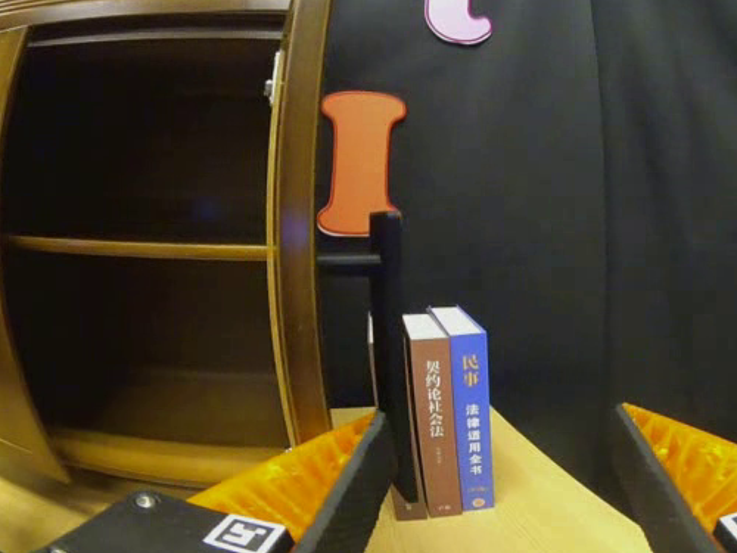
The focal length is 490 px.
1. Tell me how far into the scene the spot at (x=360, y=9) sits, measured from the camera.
approx. 83.0 cm
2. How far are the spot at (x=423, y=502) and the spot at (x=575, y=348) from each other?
approx. 57.1 cm
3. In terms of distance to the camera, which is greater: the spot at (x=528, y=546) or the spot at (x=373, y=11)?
the spot at (x=373, y=11)
